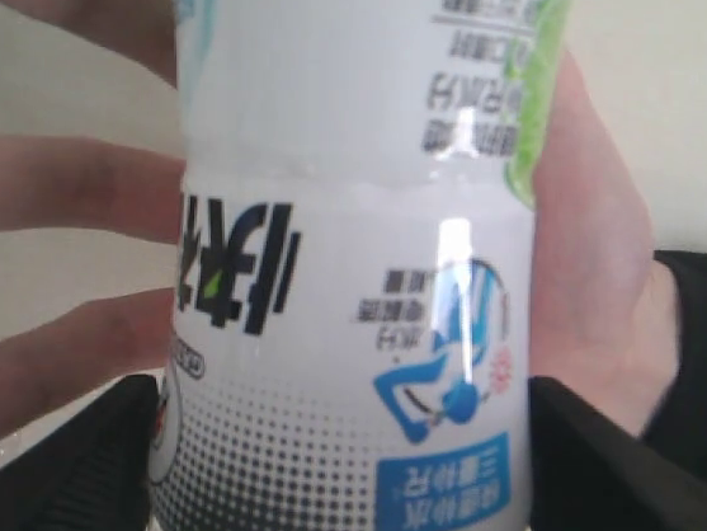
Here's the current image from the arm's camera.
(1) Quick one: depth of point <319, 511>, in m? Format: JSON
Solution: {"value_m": 0.078}
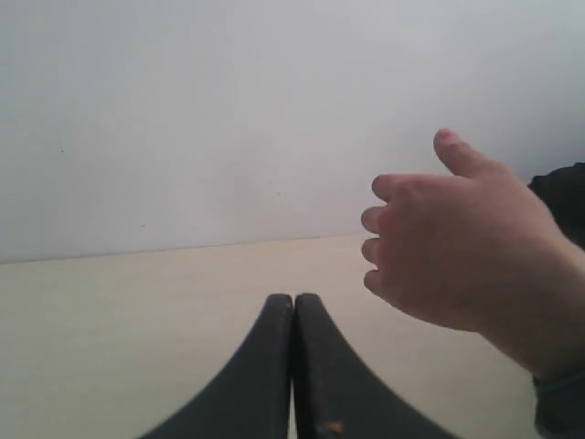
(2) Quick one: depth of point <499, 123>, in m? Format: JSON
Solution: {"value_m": 0.707}
